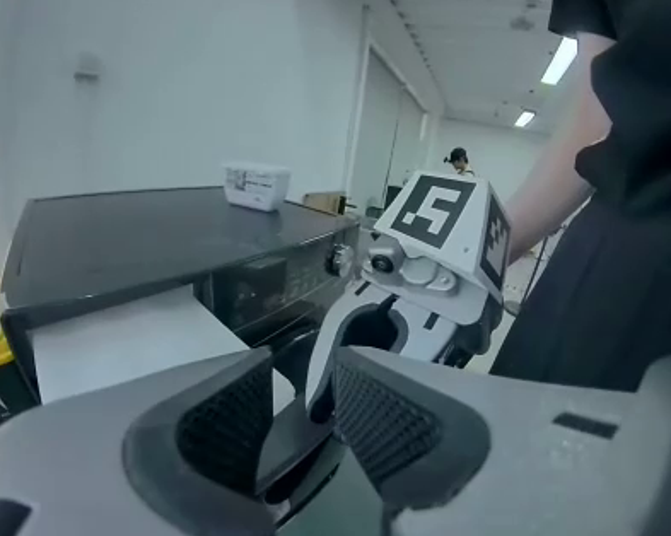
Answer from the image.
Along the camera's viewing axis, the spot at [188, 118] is 83.1 centimeters out.
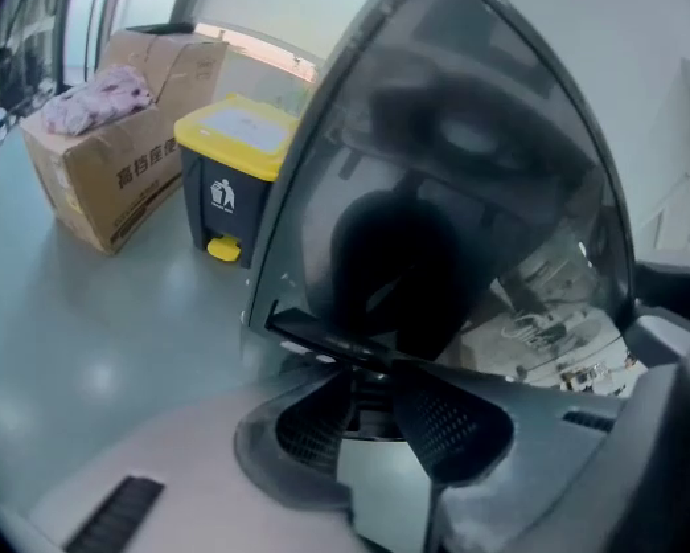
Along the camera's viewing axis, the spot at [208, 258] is 74.8 centimeters out.
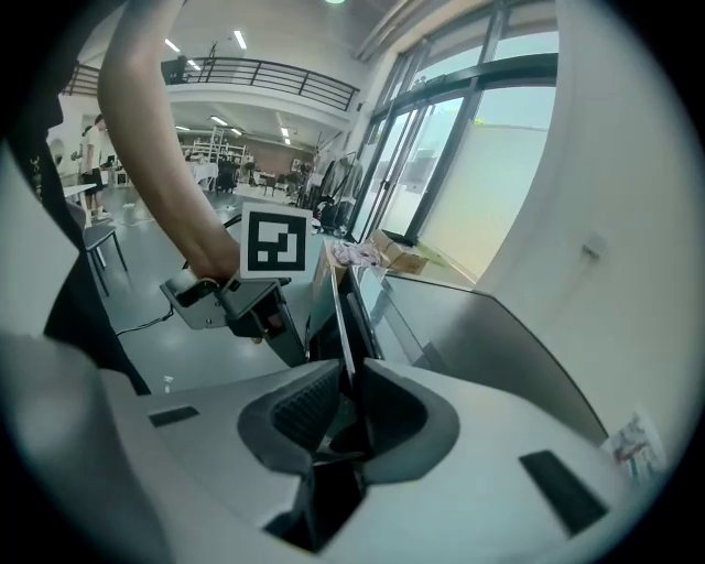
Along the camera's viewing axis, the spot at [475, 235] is 102.9 centimeters out.
